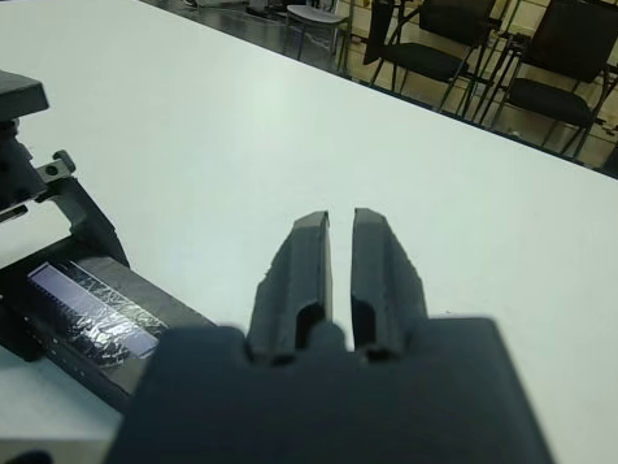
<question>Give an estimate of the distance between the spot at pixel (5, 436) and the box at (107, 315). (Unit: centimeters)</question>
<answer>6.3</answer>
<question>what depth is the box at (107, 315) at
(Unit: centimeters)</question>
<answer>20.2</answer>
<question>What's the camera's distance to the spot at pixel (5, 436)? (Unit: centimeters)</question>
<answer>17.4</answer>
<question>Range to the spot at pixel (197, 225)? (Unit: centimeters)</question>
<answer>29.6</answer>
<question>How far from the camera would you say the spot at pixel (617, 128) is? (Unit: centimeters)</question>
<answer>213.0</answer>
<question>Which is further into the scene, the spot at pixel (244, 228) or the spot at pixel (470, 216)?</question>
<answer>spot at pixel (470, 216)</answer>
